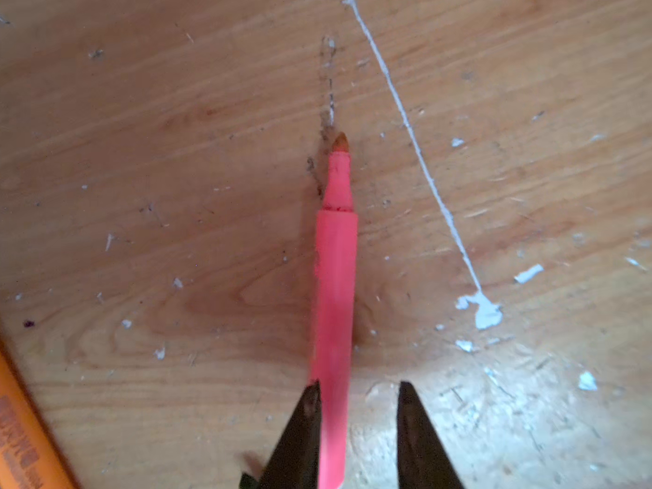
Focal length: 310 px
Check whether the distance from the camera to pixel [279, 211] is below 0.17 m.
Yes
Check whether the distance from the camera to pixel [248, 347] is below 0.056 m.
No
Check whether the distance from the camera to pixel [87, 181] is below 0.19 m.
Yes
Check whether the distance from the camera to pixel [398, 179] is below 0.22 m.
Yes
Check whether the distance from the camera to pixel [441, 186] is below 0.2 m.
Yes
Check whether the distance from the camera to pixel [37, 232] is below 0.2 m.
Yes
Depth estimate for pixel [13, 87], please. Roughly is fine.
0.14 m
